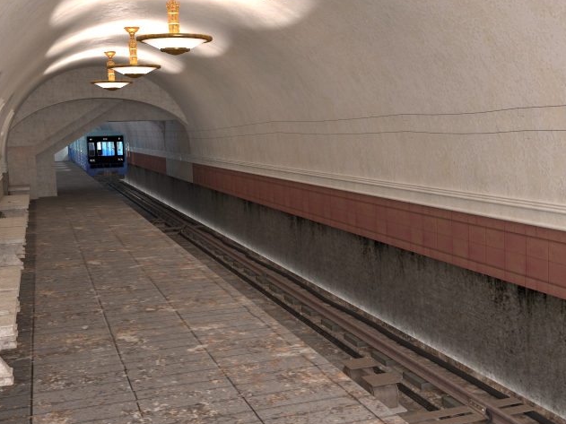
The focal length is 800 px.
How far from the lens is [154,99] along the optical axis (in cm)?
2513

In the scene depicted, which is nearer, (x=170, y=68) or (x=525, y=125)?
(x=525, y=125)

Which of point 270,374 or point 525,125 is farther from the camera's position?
point 525,125

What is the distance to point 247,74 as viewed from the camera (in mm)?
15880

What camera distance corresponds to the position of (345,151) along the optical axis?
12860 millimetres

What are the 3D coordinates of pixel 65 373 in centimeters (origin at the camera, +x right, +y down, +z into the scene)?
(-185, 138, 699)

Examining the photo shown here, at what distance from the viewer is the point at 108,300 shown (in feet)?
32.5

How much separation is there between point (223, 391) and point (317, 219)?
851 centimetres

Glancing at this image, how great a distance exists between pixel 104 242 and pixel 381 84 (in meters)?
6.93

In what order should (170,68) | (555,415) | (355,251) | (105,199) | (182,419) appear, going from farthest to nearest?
(105,199)
(170,68)
(355,251)
(555,415)
(182,419)

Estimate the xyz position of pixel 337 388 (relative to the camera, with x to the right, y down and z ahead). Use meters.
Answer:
(0.43, 1.38, 6.20)

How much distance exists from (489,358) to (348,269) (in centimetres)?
458

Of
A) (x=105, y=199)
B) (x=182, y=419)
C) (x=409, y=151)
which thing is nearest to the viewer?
(x=182, y=419)

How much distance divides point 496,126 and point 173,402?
4486mm

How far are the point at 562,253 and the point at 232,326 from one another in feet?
11.2

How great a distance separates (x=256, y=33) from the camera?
12973mm

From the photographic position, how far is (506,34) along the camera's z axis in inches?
288

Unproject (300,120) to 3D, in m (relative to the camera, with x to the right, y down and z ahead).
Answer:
(0.32, -1.68, 14.65)

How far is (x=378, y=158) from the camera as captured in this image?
11.6 m

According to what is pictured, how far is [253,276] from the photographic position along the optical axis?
16.6 metres

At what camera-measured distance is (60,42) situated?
1449 centimetres

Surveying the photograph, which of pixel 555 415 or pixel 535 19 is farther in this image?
pixel 555 415

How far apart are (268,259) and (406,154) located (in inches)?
316
